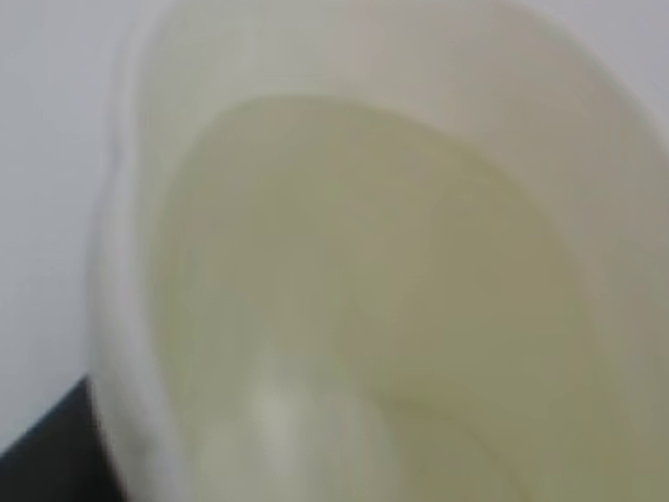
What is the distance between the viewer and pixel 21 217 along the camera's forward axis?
0.220 meters

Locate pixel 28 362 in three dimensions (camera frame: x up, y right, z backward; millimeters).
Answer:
(-23, -64, -195)

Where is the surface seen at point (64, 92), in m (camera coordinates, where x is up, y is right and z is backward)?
(0.044, -0.075, -0.252)

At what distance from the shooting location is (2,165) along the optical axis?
0.758 ft

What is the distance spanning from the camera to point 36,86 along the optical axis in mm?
252

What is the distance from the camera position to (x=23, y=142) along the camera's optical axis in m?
0.237

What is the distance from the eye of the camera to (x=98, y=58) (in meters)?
0.262

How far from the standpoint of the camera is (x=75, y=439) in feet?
0.309

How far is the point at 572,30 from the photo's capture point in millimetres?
290

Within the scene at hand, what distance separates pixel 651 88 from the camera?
0.902 feet

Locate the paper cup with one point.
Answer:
(436, 316)
